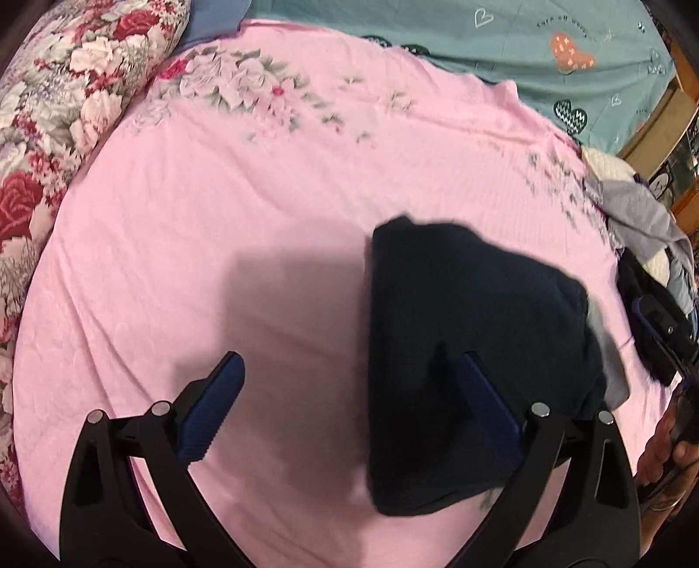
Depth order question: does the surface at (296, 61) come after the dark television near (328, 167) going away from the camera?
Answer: Not in the image
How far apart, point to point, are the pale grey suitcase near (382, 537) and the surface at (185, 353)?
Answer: Can't see any pale grey suitcase
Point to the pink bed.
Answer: (218, 209)
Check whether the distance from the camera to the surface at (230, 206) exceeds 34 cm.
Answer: No
